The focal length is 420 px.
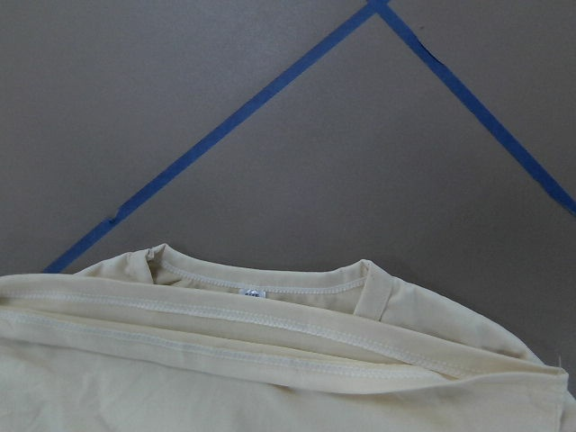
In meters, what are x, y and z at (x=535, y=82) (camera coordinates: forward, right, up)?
(0.298, 0.178, 0.095)

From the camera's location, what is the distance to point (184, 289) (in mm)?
303

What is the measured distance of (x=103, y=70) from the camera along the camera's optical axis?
342 millimetres

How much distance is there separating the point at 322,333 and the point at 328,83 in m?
0.19

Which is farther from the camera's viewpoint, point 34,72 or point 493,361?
point 34,72

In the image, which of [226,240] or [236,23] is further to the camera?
[236,23]

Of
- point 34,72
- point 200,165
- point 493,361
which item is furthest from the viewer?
point 34,72

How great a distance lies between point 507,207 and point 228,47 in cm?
24.3

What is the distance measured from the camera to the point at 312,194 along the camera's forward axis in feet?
1.01

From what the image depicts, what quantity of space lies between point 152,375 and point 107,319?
0.173 ft

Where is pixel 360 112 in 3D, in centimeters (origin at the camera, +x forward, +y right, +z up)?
(31.3, 5.4, 7.6)

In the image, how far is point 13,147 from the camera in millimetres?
343

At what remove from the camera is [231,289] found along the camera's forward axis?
30.7cm

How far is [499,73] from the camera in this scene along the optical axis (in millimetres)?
303

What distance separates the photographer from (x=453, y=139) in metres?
0.30

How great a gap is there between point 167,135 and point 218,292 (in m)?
0.13

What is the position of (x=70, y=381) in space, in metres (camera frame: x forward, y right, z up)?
(0.306, -0.161, -0.123)

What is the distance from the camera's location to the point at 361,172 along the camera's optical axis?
30.7cm

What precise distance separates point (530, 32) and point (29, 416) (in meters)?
0.46

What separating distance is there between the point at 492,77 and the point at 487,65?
0.01 m

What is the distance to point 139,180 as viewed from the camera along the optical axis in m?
0.33

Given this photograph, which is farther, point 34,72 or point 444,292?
point 34,72

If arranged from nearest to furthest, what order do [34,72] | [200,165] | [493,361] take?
1. [493,361]
2. [200,165]
3. [34,72]
